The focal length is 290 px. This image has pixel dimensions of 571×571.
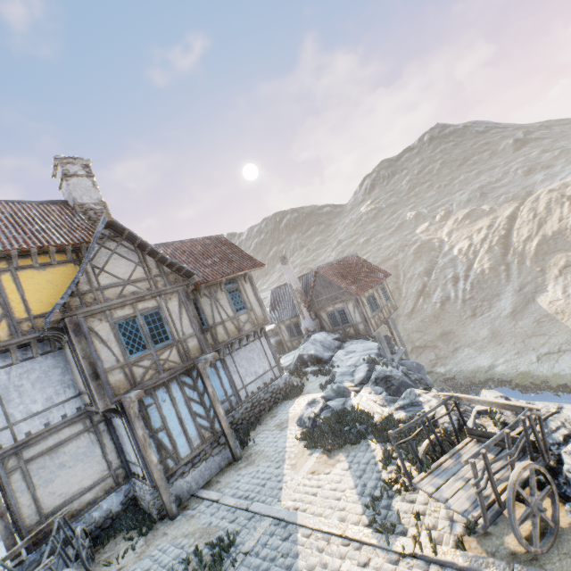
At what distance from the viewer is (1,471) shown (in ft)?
27.5

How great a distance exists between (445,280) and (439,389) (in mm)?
31414

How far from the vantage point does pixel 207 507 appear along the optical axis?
8711 mm

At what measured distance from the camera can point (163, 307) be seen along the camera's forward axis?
10.9m

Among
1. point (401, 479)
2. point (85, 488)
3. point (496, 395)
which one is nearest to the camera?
point (401, 479)

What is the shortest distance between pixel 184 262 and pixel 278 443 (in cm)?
925

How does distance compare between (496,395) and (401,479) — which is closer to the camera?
(401,479)

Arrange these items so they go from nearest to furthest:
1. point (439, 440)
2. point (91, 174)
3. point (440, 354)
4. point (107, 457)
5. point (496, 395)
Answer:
1. point (439, 440)
2. point (496, 395)
3. point (107, 457)
4. point (91, 174)
5. point (440, 354)

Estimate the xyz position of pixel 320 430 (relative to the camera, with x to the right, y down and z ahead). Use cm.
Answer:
(124, 511, 1005)

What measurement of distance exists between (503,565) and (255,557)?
15.5 feet

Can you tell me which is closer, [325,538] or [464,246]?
[325,538]

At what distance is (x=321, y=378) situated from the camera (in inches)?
622

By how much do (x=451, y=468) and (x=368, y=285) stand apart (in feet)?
56.9

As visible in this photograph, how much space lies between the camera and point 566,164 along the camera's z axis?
52.7m

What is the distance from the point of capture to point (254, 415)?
13.7 metres

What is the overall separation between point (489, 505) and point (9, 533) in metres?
12.4

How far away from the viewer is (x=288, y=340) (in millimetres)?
26266

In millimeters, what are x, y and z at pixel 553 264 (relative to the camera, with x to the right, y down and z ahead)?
(31723, -2481, 33781)

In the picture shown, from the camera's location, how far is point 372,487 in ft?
22.4

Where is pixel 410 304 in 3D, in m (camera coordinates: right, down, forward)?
(19.66, 3.01, 44.78)

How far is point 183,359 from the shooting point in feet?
35.2

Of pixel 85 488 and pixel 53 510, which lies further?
pixel 85 488

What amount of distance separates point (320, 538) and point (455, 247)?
5369 centimetres
